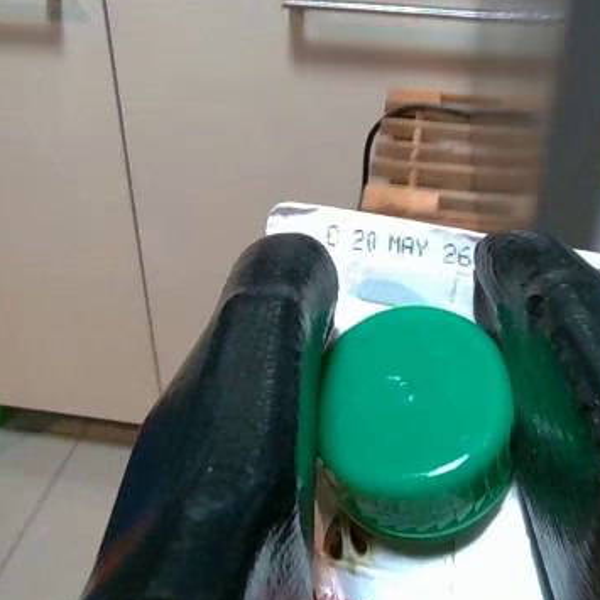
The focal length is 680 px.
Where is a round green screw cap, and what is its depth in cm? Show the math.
Location: (418, 398)
Opposite edges: (409, 537), (421, 308)
Size in the image = sqrt((421 - 409)^2 + (537 - 308)^2) = 229 px
True size ≈ 2.8 cm
Distance = focal length * true size / size in the image = 680 * 2.8 / 229 = 8.3 cm
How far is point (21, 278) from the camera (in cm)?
86.2
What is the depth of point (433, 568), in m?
0.084
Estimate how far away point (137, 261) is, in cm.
82.7
